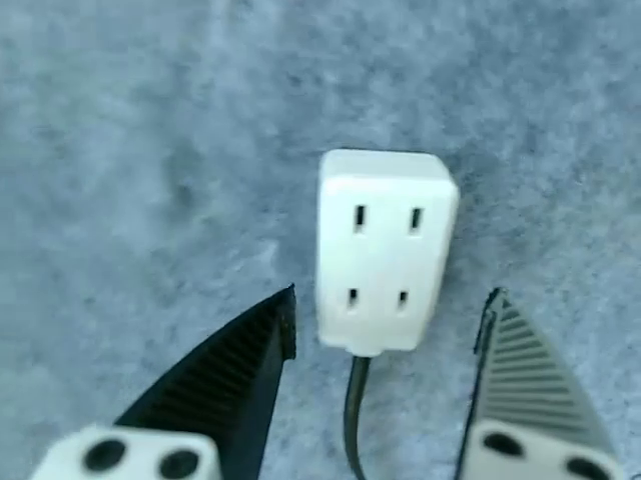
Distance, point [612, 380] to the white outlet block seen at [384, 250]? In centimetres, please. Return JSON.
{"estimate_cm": 12.7}
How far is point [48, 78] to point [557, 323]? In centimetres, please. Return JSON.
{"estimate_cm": 15.7}
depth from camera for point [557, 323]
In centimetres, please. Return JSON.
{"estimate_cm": 15.0}
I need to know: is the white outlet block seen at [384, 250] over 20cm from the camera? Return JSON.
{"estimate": false}
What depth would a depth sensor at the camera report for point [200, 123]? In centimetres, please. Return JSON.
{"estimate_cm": 9.9}
